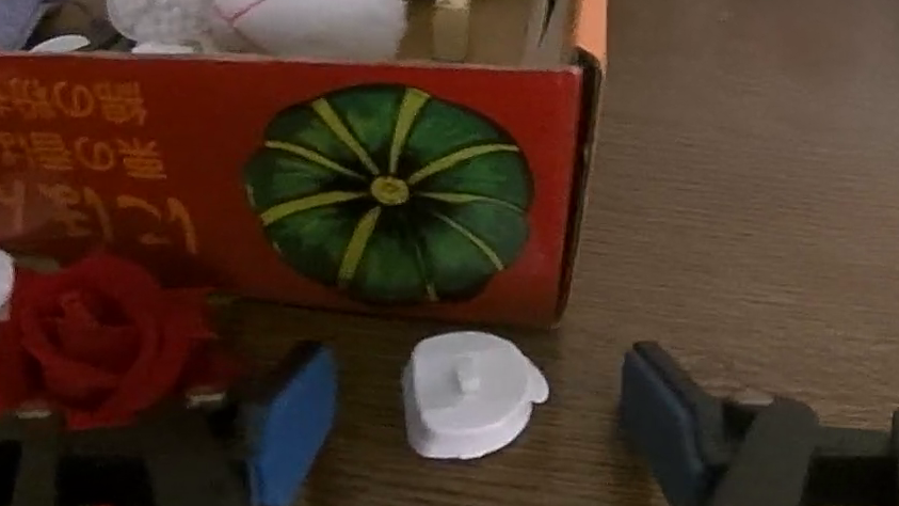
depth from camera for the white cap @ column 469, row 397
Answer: 157 millimetres.
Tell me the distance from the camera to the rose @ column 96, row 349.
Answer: 135 millimetres.
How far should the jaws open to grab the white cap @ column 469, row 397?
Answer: 30 millimetres.
